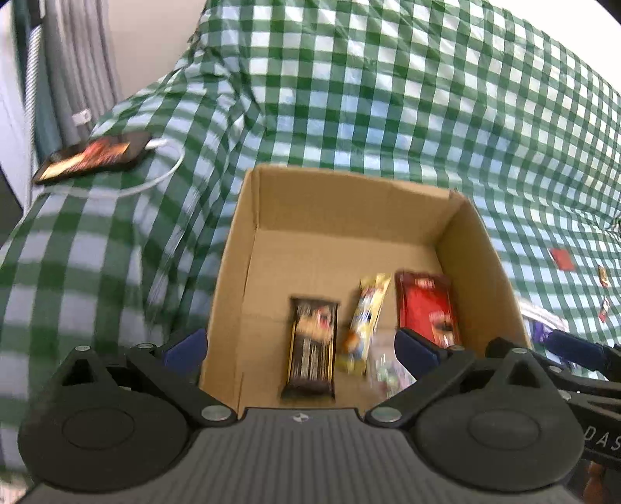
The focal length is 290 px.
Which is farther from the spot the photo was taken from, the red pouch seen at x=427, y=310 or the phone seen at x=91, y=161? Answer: I think the red pouch.
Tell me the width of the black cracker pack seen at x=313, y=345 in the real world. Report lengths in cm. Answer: Maybe 4.6 cm.
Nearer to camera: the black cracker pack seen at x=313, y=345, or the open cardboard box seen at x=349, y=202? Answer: The black cracker pack sits closer.
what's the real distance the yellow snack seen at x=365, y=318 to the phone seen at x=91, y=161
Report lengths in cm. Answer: Close to 34.8 cm.
